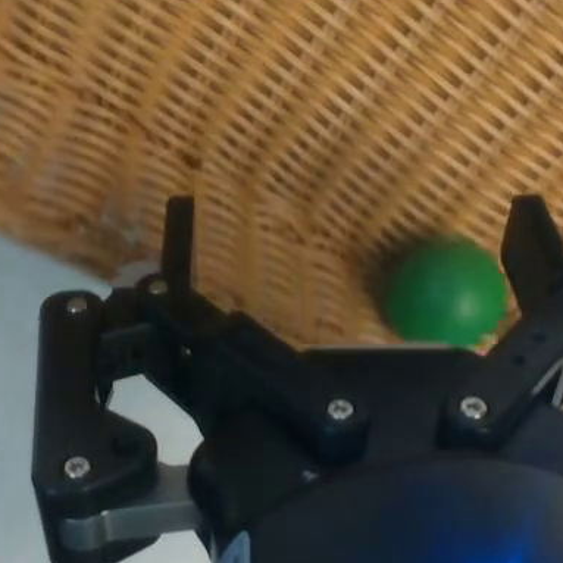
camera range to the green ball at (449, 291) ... 323 mm
